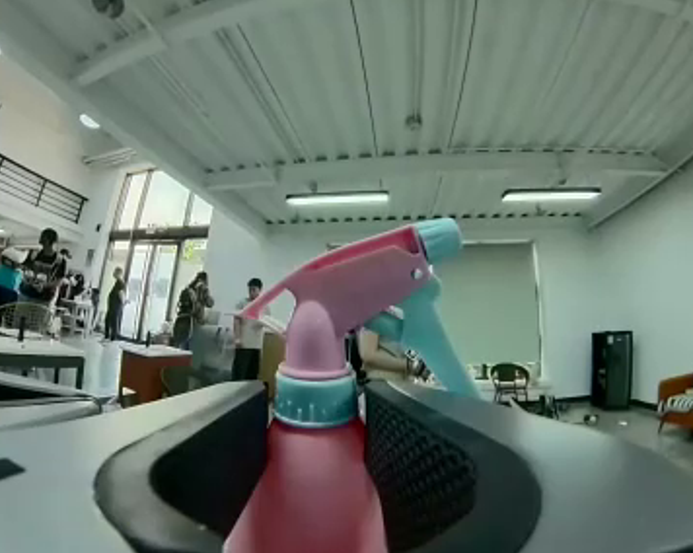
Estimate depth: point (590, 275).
412.4 centimetres
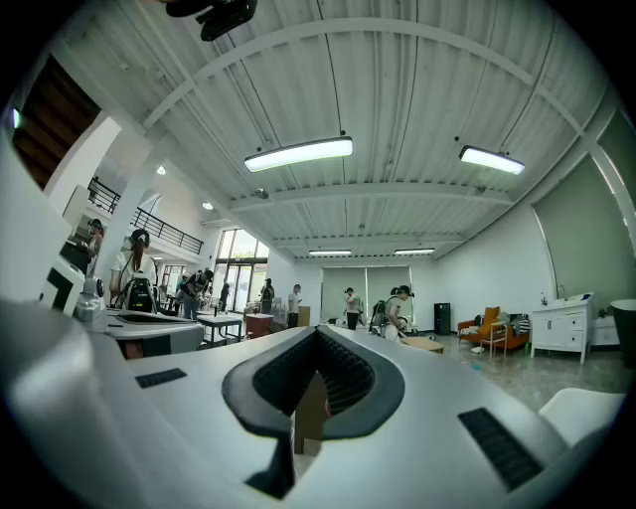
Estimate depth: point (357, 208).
276.9 centimetres
